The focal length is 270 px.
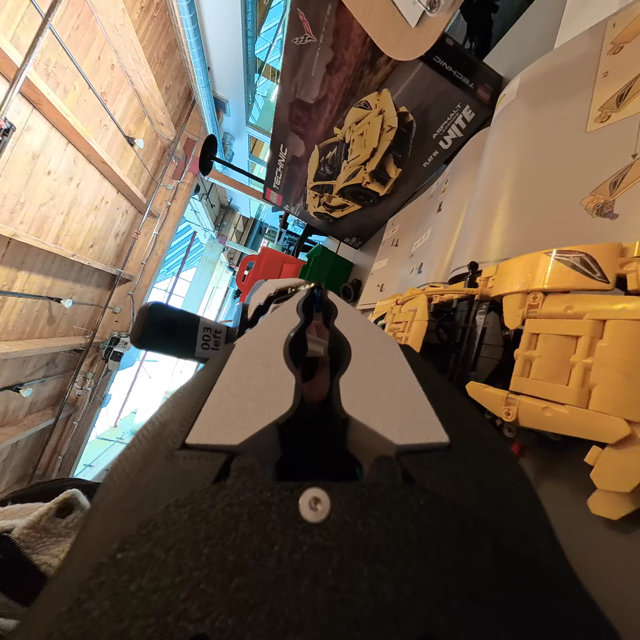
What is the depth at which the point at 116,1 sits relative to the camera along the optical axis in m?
2.609

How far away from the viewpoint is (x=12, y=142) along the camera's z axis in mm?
2459

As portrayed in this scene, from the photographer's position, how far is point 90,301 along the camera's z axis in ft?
14.477

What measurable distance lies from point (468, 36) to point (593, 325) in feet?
7.654

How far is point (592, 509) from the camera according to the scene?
0.122m

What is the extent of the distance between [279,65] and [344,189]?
5466 mm

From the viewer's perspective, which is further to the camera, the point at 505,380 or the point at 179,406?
the point at 505,380

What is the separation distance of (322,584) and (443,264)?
11.29 inches

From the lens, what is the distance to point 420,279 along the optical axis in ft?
1.028

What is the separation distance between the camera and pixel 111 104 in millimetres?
3384

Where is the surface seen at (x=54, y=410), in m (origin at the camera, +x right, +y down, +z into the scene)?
(-4.273, 1.449, 4.316)

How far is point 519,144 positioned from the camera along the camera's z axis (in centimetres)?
21.8

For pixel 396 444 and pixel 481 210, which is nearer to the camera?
pixel 396 444

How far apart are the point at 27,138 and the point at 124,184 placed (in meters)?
1.258

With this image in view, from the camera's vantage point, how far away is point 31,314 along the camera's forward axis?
133.02 inches

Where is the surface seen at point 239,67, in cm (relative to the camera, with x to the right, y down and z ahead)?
(-127.6, -398.6, 423.9)

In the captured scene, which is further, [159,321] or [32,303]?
[32,303]

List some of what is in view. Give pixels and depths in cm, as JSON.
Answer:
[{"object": "blue pin", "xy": [316, 300], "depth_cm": 13.5}]
